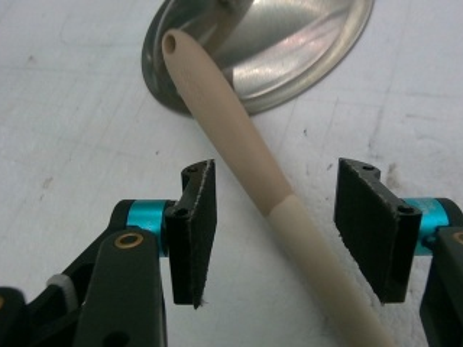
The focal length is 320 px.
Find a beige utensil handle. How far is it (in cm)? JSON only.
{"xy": [213, 104], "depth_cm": 14.3}
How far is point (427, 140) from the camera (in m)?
0.124
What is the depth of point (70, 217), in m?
0.181
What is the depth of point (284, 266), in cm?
12.6
